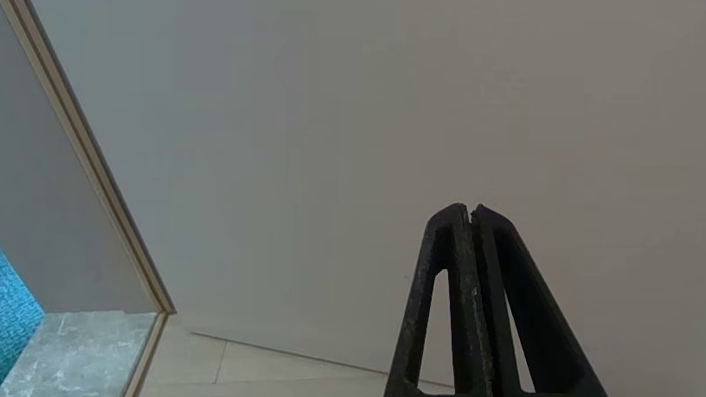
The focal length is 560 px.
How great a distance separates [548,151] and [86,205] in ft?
2.405

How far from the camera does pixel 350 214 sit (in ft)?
2.502

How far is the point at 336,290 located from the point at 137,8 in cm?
45.2

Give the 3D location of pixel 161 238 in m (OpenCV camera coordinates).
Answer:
(-0.301, 0.066, 0.936)

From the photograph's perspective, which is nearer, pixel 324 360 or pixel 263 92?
pixel 263 92

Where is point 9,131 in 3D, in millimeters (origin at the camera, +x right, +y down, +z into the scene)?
(-499, -94, 897)

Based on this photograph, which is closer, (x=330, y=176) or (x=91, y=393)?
(x=330, y=176)

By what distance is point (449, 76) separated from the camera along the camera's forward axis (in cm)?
59.6

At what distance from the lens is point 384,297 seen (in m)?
0.836

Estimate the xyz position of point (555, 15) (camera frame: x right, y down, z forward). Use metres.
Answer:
(0.191, -0.171, 0.521)

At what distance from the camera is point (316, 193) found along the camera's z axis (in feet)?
2.497

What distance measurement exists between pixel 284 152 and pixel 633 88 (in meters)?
0.419

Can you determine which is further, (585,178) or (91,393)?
(91,393)

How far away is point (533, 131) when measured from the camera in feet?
1.956

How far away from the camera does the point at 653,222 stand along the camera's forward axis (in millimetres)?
606

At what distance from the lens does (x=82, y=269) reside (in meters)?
1.056

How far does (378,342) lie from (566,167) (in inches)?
17.58

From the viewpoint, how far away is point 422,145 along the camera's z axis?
0.658 m

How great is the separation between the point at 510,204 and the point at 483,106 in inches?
5.17

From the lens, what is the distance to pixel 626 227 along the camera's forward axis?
0.622 m

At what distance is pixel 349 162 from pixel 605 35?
1.070 ft
